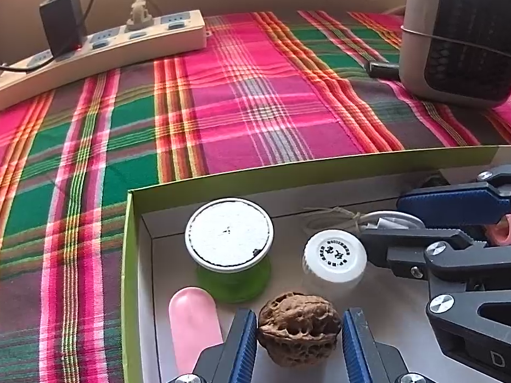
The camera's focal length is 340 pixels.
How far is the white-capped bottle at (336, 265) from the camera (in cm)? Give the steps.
Real size ≈ 2.6 cm
Edge pixels: (303, 257), (364, 272)
Apparent size = √((364 − 303)² + (272 − 257)²) = 63 px
Distance = focal length × real size ÷ apparent size = 340 × 2.6 ÷ 63 = 14.0 cm
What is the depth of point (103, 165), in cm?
19.1
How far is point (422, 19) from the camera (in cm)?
20.7
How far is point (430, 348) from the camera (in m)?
0.14
